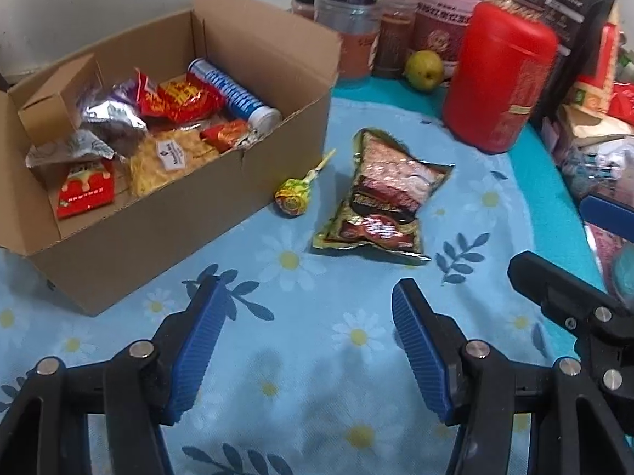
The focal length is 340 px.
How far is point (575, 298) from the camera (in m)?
0.086
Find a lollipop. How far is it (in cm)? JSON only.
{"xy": [293, 196], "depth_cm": 25.4}
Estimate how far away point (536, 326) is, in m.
0.188
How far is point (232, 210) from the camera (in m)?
0.238
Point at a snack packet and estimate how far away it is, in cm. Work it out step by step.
Pixel: (394, 183)
Edges: (372, 245), (398, 141)
Size in the image = √((398 - 372)² + (245 - 141)²) = 107 px
Actual size ≈ 8.0 cm
Distance = focal length · actual size / size in the image = 340 · 8.0 / 107 = 25.4 cm
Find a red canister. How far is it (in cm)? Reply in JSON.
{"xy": [506, 52], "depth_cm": 25.5}
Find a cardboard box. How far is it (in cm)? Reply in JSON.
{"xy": [98, 255], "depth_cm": 16.6}
